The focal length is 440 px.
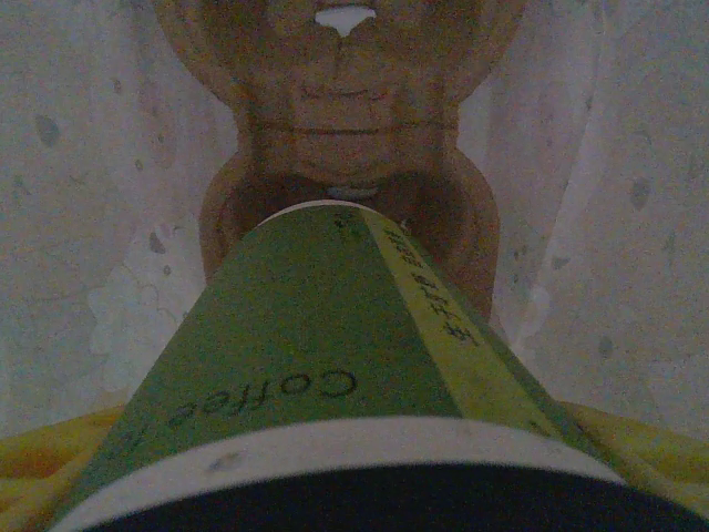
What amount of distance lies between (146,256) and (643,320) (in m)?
0.25

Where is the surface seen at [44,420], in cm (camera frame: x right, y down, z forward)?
(-17.8, 9.0, 25.0)

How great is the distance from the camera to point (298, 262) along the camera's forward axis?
3.53 inches

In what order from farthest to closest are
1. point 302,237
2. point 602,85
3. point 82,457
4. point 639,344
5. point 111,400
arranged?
point 111,400
point 639,344
point 602,85
point 302,237
point 82,457

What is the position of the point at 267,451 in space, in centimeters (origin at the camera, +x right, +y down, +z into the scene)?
(-0.9, 2.0, 4.6)

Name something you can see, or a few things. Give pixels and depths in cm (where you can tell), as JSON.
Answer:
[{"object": "brown pulp cup carrier", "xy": [343, 111]}, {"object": "takeout coffee", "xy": [299, 344], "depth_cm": 6.4}]

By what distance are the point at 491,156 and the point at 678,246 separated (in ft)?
0.33

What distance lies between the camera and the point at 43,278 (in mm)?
217

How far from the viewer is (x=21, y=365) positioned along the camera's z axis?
0.24m

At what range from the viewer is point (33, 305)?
224mm

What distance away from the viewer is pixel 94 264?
21.2 cm

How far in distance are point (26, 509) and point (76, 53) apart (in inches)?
6.88

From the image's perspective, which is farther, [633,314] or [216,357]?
[633,314]

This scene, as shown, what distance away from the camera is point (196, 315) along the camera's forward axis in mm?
85

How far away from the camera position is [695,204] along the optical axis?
0.19 meters

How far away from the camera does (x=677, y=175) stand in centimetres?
18.2

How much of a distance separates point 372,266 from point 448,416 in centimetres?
4.1

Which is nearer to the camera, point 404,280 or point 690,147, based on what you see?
point 404,280
